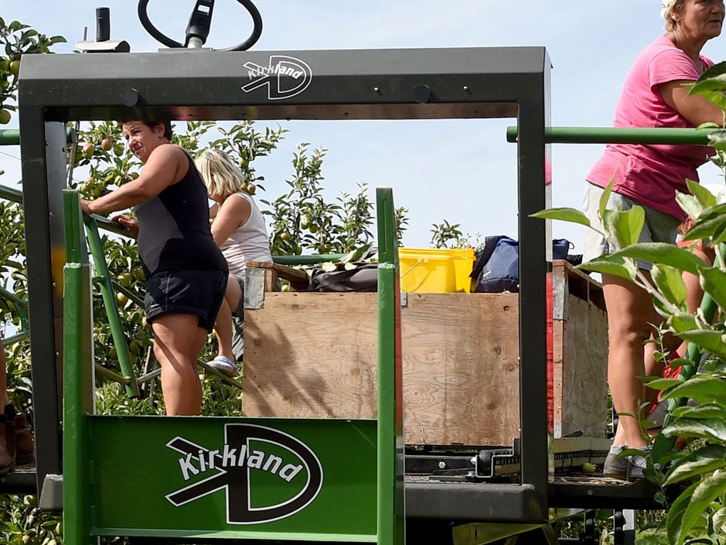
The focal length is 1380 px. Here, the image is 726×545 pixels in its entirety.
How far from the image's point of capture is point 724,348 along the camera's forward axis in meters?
1.61

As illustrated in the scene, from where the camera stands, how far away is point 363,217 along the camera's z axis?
984cm

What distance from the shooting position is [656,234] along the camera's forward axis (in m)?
4.38

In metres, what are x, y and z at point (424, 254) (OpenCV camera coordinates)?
(0.22, -0.06, 4.97)

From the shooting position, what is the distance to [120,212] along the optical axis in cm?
491

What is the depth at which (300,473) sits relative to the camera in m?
3.68

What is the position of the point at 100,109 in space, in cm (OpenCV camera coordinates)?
(-73, -45, 390)

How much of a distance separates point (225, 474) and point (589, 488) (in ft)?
3.52

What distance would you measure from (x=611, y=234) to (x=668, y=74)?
239 centimetres

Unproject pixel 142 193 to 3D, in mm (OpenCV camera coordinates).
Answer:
(-684, -244, 4339)

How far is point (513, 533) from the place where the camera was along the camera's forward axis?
478cm

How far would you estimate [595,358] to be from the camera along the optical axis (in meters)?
5.17

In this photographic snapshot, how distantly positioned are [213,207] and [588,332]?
1675 millimetres

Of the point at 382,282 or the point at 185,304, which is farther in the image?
the point at 185,304

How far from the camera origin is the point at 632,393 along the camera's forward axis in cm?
420

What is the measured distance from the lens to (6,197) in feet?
17.3

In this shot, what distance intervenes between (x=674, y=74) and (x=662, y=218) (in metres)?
0.45

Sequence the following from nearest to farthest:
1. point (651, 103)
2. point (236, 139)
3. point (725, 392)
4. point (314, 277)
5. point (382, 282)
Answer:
point (725, 392), point (382, 282), point (651, 103), point (314, 277), point (236, 139)

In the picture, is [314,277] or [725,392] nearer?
[725,392]

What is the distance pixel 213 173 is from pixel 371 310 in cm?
161

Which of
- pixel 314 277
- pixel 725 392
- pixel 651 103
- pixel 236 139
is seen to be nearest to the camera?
pixel 725 392

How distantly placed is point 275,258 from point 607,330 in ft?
5.92

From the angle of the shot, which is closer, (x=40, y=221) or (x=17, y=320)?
(x=40, y=221)
